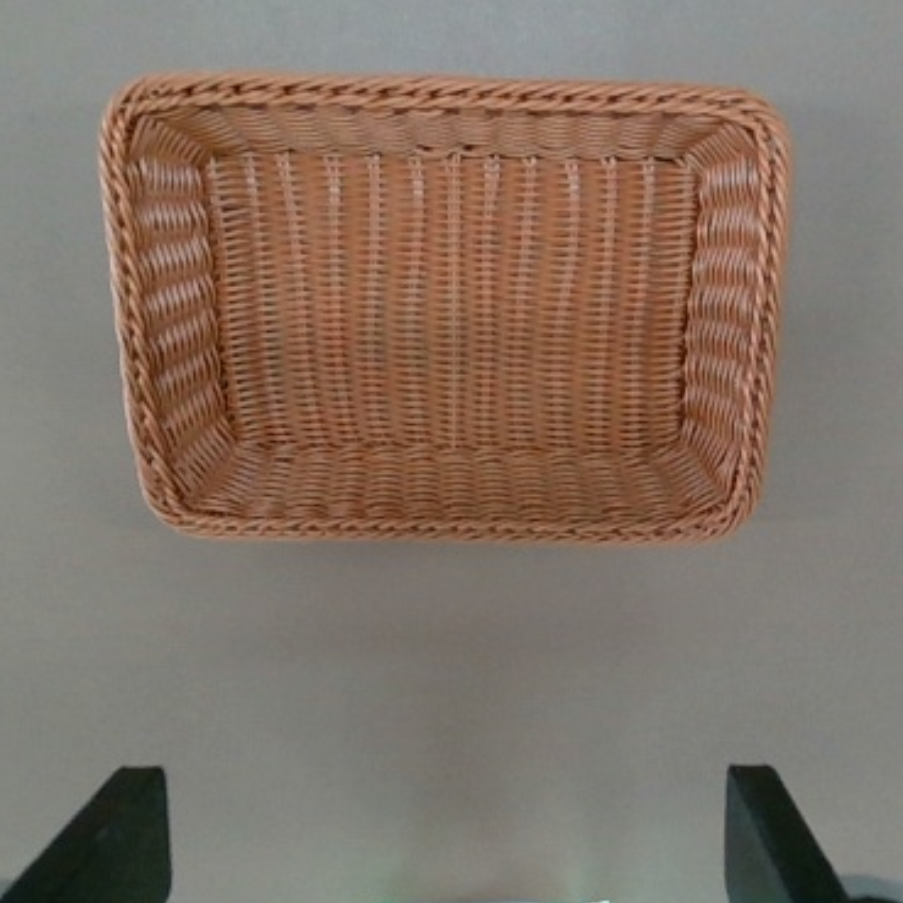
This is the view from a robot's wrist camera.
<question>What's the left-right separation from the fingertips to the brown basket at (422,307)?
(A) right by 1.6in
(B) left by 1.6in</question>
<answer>B</answer>
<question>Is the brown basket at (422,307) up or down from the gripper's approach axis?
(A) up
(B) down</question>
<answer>A</answer>
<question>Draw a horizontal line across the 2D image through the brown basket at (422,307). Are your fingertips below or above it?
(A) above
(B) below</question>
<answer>B</answer>
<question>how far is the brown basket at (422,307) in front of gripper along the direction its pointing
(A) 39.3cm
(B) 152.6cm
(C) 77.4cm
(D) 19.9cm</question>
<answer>A</answer>
